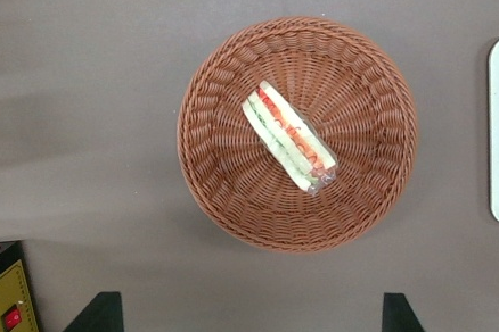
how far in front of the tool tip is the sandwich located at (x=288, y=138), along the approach It's 338 mm.
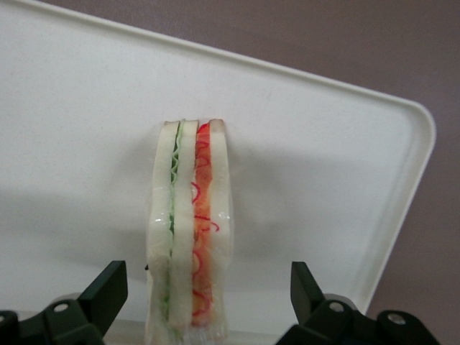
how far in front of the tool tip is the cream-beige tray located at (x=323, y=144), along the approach It's 79 mm.
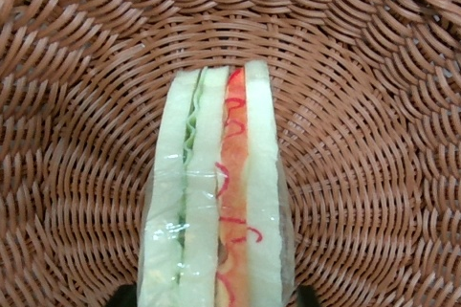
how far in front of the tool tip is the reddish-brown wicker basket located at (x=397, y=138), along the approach It's 52 mm.
